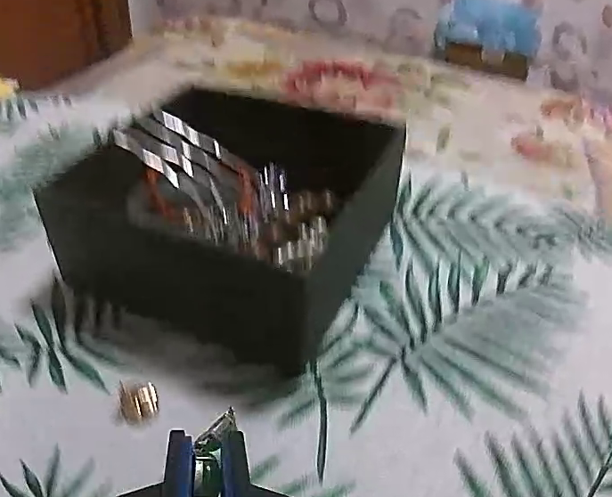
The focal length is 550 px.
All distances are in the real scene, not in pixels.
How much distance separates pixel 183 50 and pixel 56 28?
323 millimetres

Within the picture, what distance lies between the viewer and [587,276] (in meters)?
0.272

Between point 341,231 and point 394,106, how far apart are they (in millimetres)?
999

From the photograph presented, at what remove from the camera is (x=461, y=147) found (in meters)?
1.017

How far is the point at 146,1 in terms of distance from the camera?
2.186 m

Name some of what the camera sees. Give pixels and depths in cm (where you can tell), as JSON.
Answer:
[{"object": "leaf-print cloth", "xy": [519, 427], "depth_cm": 19.9}, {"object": "box", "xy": [191, 284], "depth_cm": 20.4}, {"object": "green-beaded chain", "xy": [203, 489]}]

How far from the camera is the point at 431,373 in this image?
0.219 metres

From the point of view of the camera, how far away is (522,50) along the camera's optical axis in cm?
176.8

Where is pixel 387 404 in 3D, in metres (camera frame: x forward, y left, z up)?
(0.205, -0.033, -0.059)

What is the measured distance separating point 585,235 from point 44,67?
125.1 cm

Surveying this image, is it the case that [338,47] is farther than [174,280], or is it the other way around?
[338,47]

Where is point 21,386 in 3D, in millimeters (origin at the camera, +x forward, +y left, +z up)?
(201, 117, -56)

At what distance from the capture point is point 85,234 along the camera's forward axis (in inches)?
8.42

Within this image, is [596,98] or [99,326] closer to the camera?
[99,326]

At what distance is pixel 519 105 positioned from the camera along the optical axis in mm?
1193

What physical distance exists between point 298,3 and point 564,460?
7.036 feet

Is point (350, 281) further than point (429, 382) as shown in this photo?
Yes

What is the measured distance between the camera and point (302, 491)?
17.5 centimetres
